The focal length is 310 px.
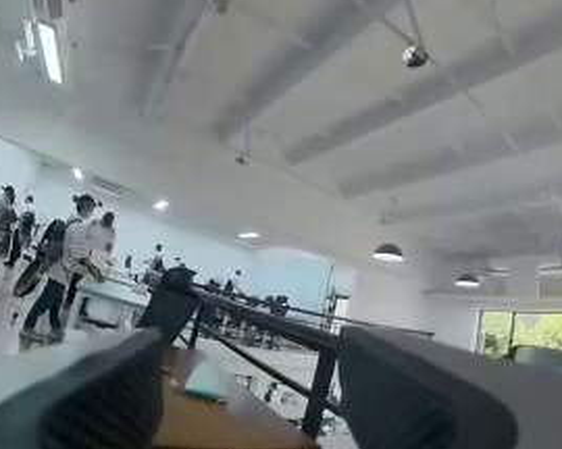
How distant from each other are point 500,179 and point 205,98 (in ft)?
15.878

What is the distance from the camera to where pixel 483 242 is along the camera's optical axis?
21.580 feet

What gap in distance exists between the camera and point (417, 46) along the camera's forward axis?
192.1cm

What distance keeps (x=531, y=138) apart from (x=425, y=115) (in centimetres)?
153.1

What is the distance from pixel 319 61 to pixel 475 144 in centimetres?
281.1

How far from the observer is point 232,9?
2.595 metres

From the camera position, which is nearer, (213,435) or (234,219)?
(213,435)

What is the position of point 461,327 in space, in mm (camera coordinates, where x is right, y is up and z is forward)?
(4213, -2492, 6891)

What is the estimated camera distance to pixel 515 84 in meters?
2.915

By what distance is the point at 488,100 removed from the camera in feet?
10.793

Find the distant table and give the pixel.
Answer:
(234,429)

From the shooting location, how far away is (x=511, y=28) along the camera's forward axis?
233.0 cm

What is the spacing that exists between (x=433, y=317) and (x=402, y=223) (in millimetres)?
2265

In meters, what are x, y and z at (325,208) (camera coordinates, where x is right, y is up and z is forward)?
(0.888, 0.300, 6.196)

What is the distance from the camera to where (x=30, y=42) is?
2254 millimetres

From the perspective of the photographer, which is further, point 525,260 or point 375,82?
point 525,260

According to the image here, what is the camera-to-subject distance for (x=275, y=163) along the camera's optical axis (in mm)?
5645

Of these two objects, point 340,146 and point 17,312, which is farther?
point 340,146
